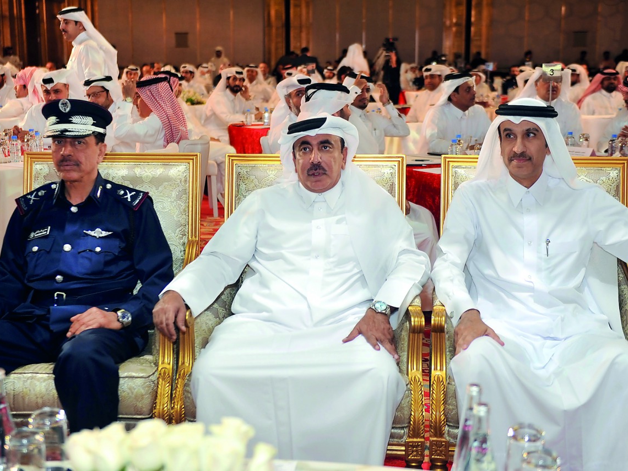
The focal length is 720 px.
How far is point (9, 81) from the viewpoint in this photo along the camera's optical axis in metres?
11.0

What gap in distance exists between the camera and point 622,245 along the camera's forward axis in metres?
2.73

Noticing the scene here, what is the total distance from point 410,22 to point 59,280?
18.5m

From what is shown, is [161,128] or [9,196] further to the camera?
[161,128]

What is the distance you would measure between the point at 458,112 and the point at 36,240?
428 centimetres

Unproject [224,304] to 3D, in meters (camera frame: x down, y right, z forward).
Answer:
(0.28, -0.37, 2.94)

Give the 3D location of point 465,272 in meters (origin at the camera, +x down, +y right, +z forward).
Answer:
(0.15, 0.62, 2.96)

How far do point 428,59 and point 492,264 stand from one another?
1572 cm

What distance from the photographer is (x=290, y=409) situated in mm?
2451

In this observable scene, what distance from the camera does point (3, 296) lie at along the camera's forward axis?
9.20ft

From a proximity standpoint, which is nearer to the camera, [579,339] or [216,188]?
[579,339]

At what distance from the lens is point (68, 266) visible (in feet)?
9.21

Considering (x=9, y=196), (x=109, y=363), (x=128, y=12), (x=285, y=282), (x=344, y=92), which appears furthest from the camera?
(x=128, y=12)

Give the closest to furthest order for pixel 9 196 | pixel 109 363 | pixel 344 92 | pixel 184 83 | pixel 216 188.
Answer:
pixel 109 363 → pixel 9 196 → pixel 344 92 → pixel 216 188 → pixel 184 83

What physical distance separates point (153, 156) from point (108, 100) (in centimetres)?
306

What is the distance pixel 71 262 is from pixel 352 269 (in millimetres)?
1102

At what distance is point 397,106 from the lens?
12.2 metres

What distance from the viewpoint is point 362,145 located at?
17.2 feet

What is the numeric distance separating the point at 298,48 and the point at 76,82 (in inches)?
562

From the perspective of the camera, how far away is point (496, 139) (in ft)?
9.69

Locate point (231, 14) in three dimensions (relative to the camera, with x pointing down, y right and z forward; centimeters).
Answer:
(-625, -234, 2031)

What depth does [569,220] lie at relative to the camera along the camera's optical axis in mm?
2828
